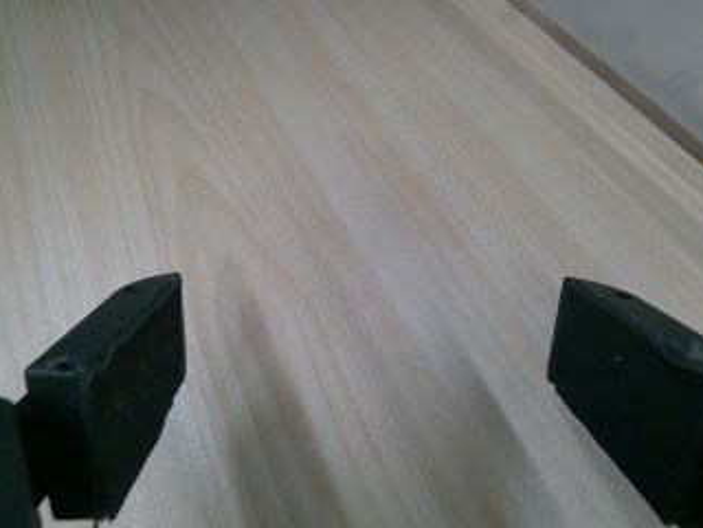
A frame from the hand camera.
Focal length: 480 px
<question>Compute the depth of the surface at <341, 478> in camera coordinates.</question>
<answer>4.4 inches, roughly.</answer>
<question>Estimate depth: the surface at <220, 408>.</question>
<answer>4.7 inches, roughly.</answer>
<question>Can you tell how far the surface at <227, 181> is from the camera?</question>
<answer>About 6.0 inches.</answer>
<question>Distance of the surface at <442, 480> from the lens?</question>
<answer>It's about 4.4 inches away.</answer>
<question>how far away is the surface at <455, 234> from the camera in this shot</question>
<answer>Roughly 5.7 inches.</answer>
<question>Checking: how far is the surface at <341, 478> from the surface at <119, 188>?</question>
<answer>The distance is about 4.4 inches.</answer>
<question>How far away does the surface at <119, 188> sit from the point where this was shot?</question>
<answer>It's roughly 5.9 inches from the lens.</answer>
